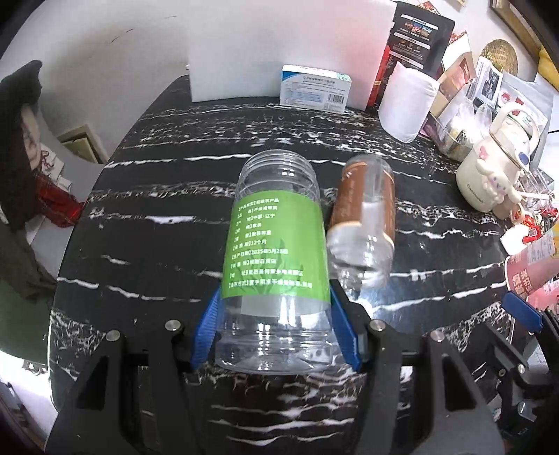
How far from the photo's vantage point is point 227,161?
266mm

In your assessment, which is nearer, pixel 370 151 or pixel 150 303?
pixel 150 303

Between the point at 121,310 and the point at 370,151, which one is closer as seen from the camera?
the point at 121,310

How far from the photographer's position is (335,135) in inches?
12.30

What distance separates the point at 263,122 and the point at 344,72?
188 mm

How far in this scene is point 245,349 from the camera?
78 mm

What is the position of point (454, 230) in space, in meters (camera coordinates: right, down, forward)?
(0.255, 0.008, 0.229)

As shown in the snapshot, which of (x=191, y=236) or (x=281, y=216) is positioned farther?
(x=191, y=236)

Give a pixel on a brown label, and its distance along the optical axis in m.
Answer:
(350, 195), 0.177 m

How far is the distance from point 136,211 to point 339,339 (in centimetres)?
24.7

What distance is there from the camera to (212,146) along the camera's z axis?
28.2cm

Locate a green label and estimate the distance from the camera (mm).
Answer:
[276, 244], 99 mm

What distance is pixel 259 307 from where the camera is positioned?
0.085 meters

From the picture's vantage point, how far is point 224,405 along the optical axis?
12.4 cm

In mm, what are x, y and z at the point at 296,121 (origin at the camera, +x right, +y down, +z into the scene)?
(34, -171, 327)

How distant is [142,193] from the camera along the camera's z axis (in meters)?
0.234

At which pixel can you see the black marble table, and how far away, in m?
(157,224), 0.211 m

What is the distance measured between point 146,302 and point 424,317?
275 millimetres

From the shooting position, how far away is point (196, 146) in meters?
0.283

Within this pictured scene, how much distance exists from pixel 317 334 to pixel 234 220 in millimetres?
73
